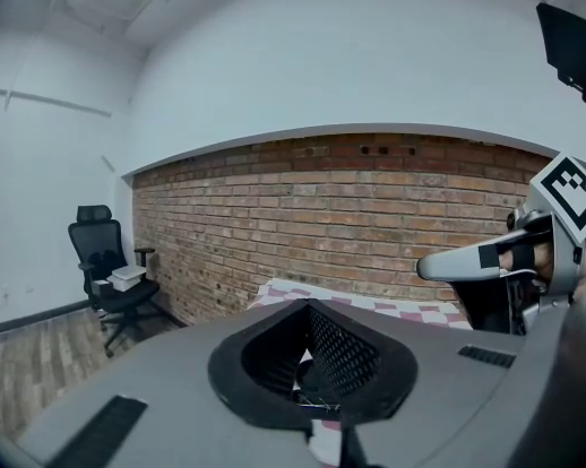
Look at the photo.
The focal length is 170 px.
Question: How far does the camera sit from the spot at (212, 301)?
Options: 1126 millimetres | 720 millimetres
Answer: 1126 millimetres

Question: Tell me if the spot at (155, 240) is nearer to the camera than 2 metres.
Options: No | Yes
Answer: Yes

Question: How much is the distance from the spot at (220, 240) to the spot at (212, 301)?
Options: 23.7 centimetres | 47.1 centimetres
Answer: 47.1 centimetres

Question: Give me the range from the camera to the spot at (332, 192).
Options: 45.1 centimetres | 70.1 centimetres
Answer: 70.1 centimetres

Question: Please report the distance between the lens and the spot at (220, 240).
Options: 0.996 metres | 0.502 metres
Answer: 0.996 metres

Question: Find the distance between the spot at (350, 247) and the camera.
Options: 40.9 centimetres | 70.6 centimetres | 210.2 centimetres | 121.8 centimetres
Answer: 70.6 centimetres

